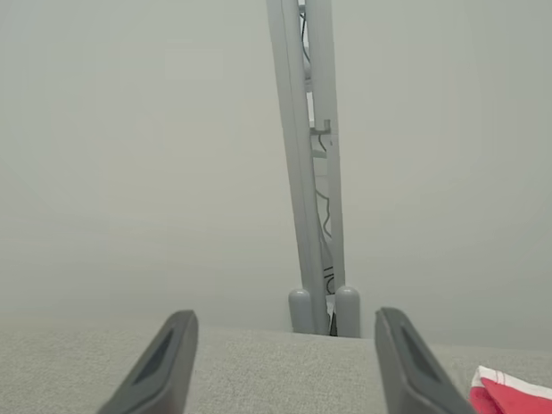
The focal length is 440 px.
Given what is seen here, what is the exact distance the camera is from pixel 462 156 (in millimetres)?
589

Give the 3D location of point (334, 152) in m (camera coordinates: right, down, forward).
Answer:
(0.083, -0.076, 0.634)

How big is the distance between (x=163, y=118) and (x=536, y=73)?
1.610 ft

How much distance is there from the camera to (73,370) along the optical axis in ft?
1.273

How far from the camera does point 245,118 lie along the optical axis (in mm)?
639

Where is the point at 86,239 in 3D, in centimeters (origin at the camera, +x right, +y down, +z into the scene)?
(-34.1, 6.0, 79.7)

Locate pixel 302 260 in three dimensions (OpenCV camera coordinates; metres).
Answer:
(0.044, 0.089, 0.722)

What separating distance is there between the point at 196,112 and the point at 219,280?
290mm

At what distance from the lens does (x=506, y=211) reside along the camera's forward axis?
605 millimetres

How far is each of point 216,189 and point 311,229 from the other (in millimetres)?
161

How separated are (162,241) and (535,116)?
0.580 m

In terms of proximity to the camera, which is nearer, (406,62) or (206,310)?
(406,62)

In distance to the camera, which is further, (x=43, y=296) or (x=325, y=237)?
(x=43, y=296)

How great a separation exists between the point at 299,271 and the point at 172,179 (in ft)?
0.826

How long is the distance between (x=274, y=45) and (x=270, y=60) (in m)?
0.019

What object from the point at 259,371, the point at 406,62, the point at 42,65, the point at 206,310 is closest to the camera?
the point at 259,371

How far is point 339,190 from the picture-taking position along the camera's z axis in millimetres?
657

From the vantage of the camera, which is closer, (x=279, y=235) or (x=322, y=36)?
(x=322, y=36)

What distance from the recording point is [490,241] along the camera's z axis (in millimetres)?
628

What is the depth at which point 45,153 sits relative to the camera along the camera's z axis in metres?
0.742

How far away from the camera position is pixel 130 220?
758 mm

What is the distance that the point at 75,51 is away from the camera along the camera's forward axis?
2.146 feet

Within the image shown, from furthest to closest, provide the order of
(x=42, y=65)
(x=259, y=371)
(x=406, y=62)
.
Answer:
(x=42, y=65), (x=406, y=62), (x=259, y=371)
